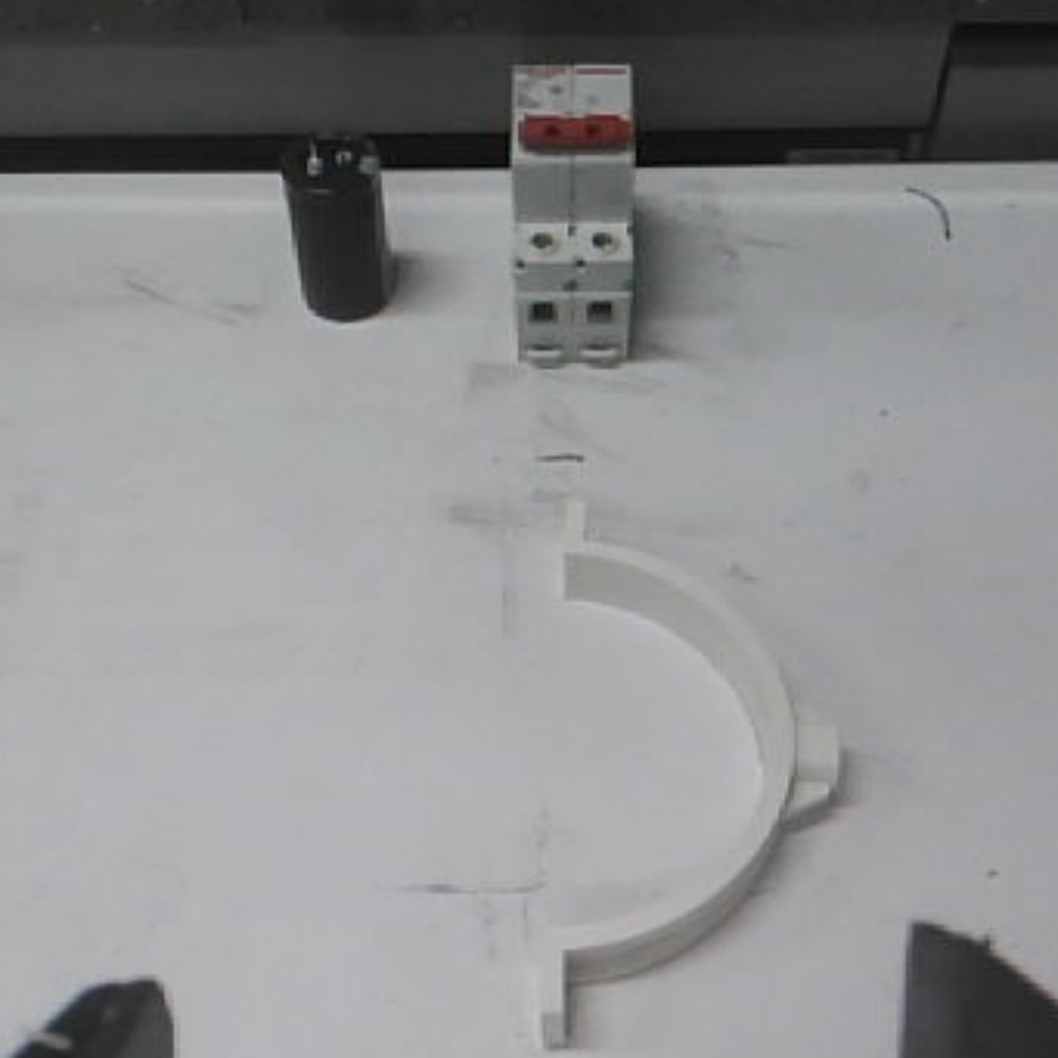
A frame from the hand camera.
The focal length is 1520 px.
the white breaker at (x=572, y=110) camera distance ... 43.8 centimetres
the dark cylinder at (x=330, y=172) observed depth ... 45.7 centimetres
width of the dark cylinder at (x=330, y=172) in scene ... 2.7 centimetres
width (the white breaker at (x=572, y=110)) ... 3.4 centimetres
